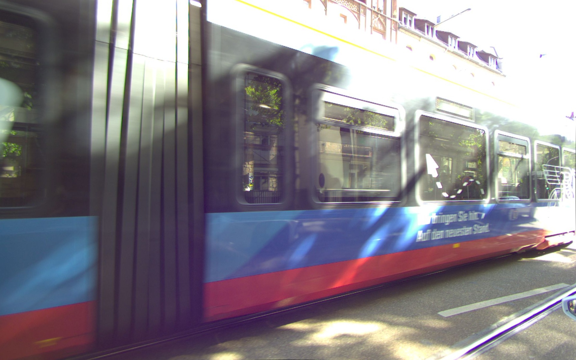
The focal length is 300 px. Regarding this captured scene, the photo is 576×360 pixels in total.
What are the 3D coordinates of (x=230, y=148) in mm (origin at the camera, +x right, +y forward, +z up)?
(-558, 2750, 305)

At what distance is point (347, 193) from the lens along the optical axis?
333 cm

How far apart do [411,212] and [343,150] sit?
1.46 meters

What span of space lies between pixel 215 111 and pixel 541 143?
7.64 m

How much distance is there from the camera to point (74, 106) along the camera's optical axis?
1999 mm

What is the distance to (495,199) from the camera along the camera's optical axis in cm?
526

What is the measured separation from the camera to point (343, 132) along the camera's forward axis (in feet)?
11.0

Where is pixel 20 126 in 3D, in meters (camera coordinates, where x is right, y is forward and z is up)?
(-1.72, 1.88, 0.34)

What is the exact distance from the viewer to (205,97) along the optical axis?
8.64 feet

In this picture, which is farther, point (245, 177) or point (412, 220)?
point (412, 220)

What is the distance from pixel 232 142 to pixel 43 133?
1354 millimetres

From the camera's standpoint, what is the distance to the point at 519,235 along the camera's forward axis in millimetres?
5987

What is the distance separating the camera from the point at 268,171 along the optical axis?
2.87m

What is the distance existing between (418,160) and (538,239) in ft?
16.3

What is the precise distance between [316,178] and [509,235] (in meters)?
4.84

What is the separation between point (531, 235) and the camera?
250 inches

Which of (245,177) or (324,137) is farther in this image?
(324,137)

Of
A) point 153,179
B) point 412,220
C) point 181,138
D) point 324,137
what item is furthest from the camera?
point 412,220

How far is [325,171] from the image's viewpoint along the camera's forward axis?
10.5 feet

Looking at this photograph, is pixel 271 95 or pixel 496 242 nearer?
pixel 271 95

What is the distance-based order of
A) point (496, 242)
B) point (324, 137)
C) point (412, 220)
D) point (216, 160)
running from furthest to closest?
point (496, 242)
point (412, 220)
point (324, 137)
point (216, 160)

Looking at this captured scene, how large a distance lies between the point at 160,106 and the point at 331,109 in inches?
68.4

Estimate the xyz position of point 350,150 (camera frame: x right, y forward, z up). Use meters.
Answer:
(0.68, 3.35, 0.35)
